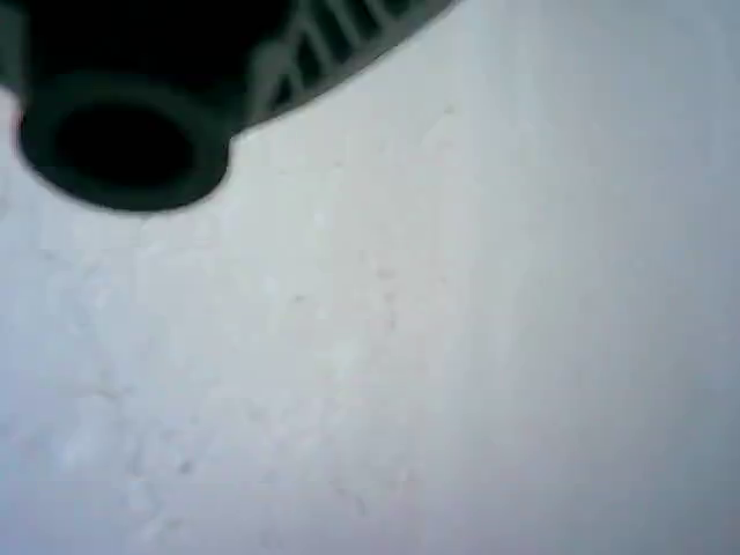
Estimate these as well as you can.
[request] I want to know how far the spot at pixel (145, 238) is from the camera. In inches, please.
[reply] About 9.7 inches.
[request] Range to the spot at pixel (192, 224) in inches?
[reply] It's about 9.6 inches away.
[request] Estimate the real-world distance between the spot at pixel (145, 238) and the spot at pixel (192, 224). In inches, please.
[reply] That's roughly 0.9 inches.
